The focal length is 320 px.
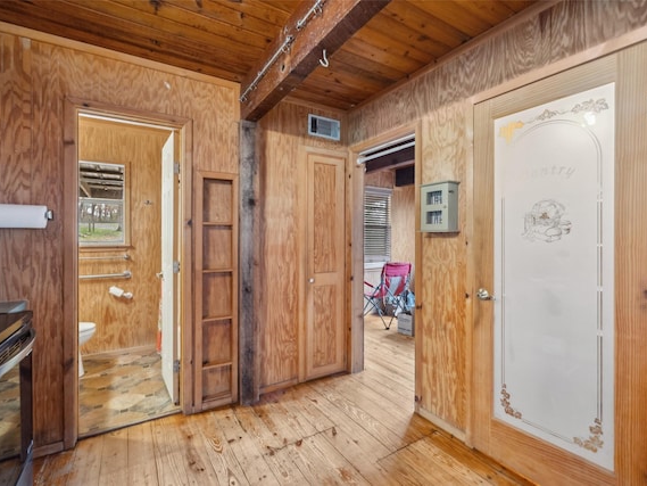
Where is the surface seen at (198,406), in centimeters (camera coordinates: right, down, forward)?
(-96, 125, 244)

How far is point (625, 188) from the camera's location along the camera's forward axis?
1417 mm

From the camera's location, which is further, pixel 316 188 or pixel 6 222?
pixel 316 188

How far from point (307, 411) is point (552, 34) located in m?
2.84

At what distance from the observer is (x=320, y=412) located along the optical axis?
244cm

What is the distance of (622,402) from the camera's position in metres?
1.43

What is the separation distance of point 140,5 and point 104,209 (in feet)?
7.99

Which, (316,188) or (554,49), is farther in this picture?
(316,188)

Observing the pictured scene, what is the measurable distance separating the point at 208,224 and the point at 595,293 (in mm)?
2430

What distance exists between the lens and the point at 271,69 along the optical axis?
2054 millimetres

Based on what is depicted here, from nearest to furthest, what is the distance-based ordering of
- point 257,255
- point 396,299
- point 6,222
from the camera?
point 6,222, point 257,255, point 396,299

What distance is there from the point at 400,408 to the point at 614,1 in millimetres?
2715

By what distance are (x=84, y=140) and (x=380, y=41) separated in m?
3.21

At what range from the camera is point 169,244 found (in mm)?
2596

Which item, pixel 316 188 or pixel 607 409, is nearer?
pixel 607 409

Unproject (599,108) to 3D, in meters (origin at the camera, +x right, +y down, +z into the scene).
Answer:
(1.30, -0.63, 1.49)

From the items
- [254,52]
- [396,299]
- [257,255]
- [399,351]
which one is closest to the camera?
[254,52]

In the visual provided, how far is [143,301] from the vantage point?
12.0 feet

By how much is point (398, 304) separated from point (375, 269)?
2.89 feet

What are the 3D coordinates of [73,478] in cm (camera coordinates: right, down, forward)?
(-138, 130, 176)

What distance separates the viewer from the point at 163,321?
9.48 ft

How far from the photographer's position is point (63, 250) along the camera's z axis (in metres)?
2.00

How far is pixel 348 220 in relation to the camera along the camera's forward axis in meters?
3.14
